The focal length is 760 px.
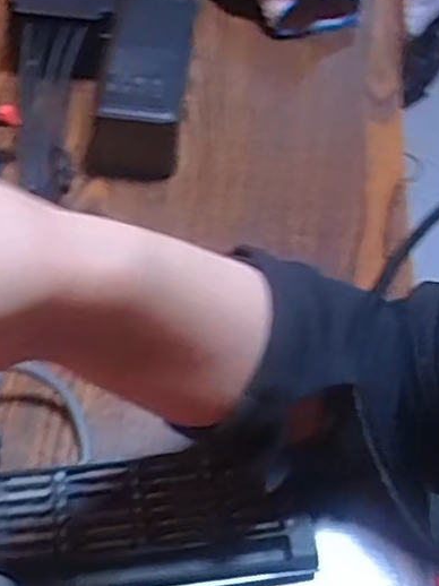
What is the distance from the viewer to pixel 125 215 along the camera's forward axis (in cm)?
47.5

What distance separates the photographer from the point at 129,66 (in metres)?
0.473

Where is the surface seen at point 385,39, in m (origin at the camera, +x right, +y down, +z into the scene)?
(0.121, -0.185, 0.572)

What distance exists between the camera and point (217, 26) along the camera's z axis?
566 millimetres

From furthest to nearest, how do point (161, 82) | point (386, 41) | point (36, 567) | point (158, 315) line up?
point (386, 41)
point (161, 82)
point (36, 567)
point (158, 315)

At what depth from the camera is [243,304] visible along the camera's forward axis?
0.258 m

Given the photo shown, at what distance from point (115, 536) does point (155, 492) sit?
1.11 inches

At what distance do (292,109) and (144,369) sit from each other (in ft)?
1.111

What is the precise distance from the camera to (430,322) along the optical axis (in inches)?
12.64

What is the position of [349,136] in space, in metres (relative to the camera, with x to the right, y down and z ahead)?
(0.088, -0.106, 0.525)

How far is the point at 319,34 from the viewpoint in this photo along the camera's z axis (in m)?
0.573

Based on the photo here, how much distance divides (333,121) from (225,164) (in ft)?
0.290

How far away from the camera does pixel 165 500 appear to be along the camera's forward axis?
0.351 metres

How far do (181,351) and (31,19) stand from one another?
0.344 meters

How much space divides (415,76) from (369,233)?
110.0 centimetres

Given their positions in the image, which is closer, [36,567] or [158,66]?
[36,567]

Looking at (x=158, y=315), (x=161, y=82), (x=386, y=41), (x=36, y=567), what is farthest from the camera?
(x=386, y=41)

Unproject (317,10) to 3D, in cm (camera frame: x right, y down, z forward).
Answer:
(7.0, -20.3, 56.4)

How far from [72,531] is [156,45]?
0.303 m

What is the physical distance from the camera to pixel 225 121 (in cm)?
52.1

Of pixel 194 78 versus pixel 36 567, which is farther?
pixel 194 78

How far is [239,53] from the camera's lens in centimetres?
55.9

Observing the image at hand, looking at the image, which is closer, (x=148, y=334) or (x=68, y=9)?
(x=148, y=334)
